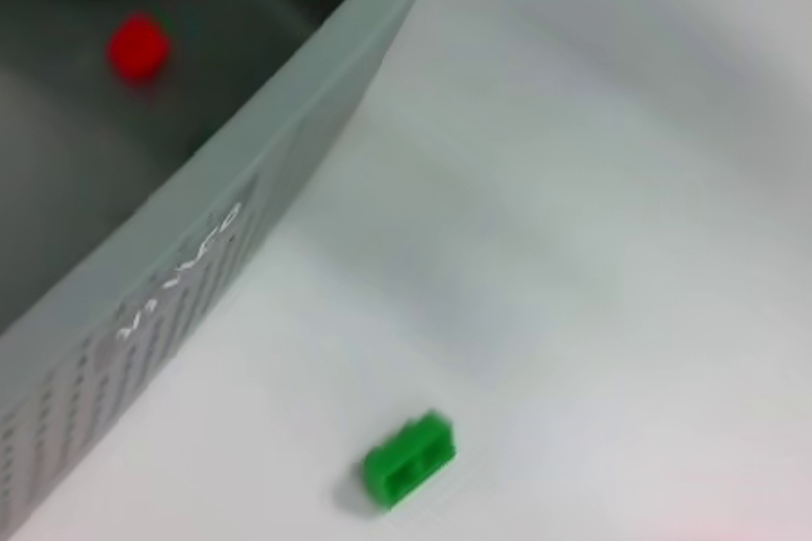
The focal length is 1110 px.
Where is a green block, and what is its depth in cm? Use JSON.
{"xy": [408, 456], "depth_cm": 34.5}
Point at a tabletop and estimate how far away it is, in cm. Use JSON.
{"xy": [675, 201], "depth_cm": 45.2}
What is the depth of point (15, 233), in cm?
36.0
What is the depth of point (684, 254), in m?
0.439
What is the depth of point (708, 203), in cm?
45.7
